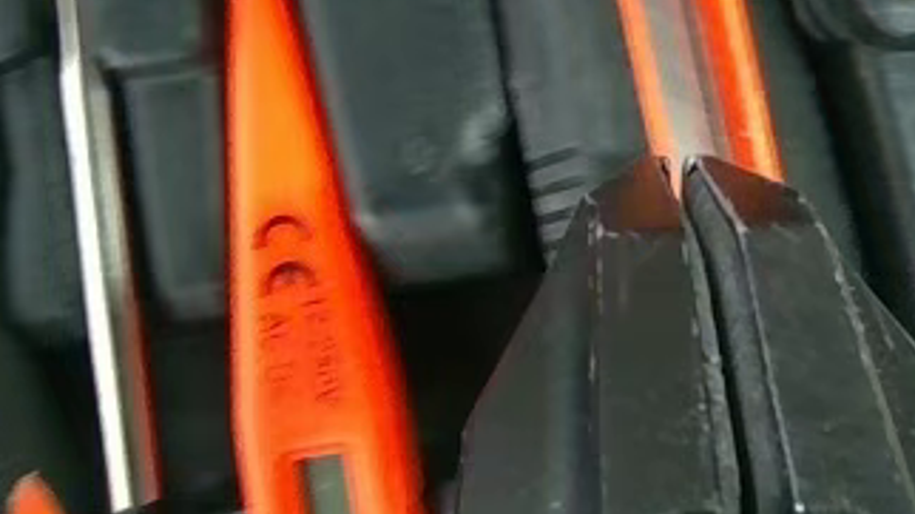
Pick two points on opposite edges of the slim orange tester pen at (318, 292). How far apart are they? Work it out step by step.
True size ≈ 1.5 cm
Endpoints: (231, 306), (377, 284)
Apparent size = √((377 − 231)² + (306 − 284)²) = 148 px
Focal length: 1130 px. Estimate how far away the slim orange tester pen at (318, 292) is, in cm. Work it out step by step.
Depth = focal length × true size ÷ apparent size = 1130 × 1.5 ÷ 148 = 11.5 cm
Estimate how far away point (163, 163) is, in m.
0.12
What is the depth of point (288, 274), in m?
0.12
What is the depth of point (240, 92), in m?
0.12
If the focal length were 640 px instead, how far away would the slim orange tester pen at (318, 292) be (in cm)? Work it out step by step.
Depth = focal length × true size ÷ apparent size = 640 × 1.5 ÷ 148 = 6.5 cm
